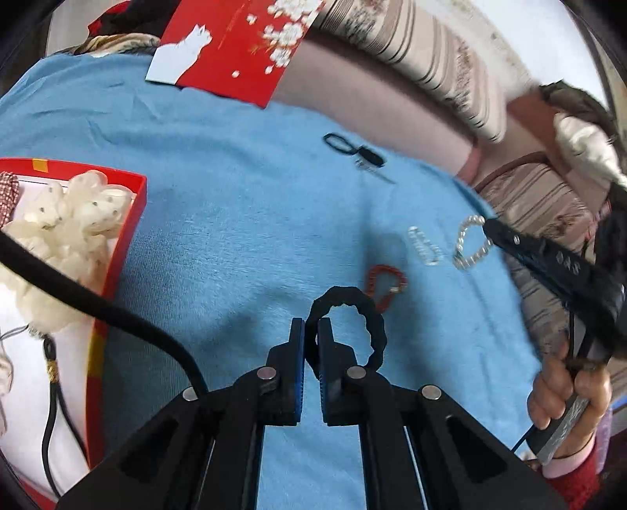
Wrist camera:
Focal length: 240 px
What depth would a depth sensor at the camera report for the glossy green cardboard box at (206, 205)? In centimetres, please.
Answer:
No glossy green cardboard box visible
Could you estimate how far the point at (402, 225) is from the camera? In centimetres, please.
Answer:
32.6 centimeters
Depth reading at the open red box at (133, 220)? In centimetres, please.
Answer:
14.0 centimeters
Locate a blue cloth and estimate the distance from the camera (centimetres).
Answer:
(234, 235), 19.2 centimeters
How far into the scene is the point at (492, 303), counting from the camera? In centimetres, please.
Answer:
35.4 centimeters
